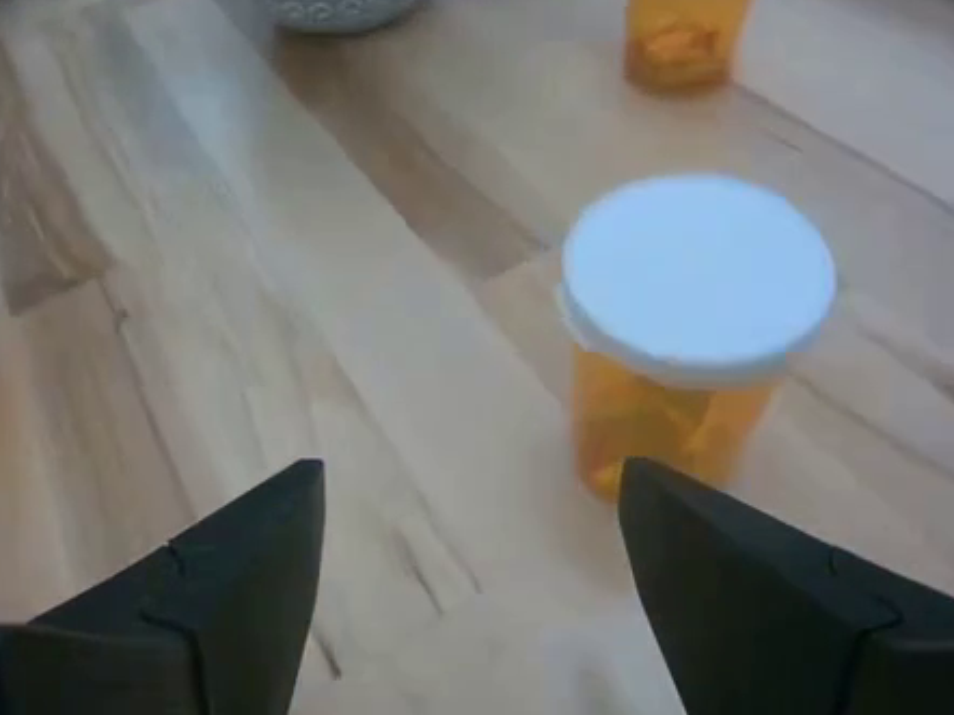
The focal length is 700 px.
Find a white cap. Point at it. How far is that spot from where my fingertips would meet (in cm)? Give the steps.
Where the fingertips would meet: pixel (477, 485), depth ≈ 10.9 cm
White cap: pixel (700, 277), depth ≈ 11.8 cm
Ahead = object depth − fingertip depth = 11.8 − 10.9 = 0.9 cm
Right of the fingertips ≈ 3.8 cm
Down from the fingertips ≈ -3.3 cm
Total distance = √(ahead² + right² + down²) = √(0.9² + 3.8² + (-3.3)²) = 5.1 cm
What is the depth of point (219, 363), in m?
0.211
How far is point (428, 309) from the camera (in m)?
0.210
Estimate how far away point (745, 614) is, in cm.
7.4
